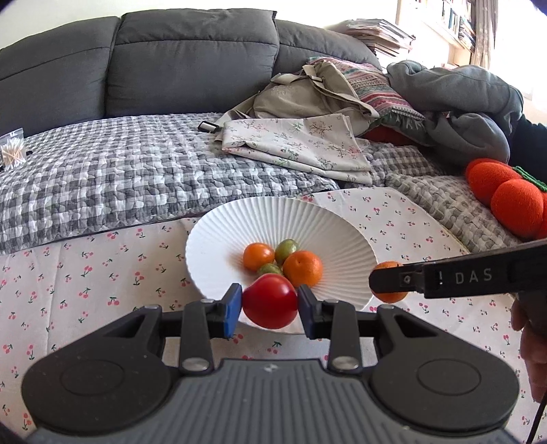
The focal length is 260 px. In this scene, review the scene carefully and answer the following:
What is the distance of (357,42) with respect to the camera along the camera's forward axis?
906mm

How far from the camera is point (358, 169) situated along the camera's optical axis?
1.609 ft

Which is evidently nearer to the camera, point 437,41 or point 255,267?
point 255,267

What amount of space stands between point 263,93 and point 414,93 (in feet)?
1.558

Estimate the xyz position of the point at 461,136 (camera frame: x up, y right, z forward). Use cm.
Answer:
(25.9, 52.8, 52.4)

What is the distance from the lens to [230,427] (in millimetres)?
40

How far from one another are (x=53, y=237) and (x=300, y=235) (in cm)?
36.2

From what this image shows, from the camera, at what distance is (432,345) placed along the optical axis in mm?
60

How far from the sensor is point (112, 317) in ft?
0.713

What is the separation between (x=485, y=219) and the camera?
0.371 m

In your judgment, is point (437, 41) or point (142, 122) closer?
point (142, 122)

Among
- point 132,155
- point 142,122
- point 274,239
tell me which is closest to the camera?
point 274,239

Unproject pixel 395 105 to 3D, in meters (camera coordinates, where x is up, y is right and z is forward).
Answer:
(0.342, 0.344, 0.578)

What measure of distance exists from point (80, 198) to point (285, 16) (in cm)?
121.9

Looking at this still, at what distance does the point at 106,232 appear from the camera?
1.020ft

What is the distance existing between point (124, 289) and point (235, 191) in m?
0.221

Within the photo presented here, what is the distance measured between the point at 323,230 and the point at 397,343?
0.912 ft

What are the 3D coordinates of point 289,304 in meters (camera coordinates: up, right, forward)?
(-0.043, 0.011, 0.142)

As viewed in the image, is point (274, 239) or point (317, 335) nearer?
point (317, 335)

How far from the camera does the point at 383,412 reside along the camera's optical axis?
0.041 metres

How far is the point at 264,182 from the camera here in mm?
416

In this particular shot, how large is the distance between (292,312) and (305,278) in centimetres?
12.3

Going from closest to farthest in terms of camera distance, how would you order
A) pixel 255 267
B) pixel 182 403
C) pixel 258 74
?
1. pixel 182 403
2. pixel 255 267
3. pixel 258 74
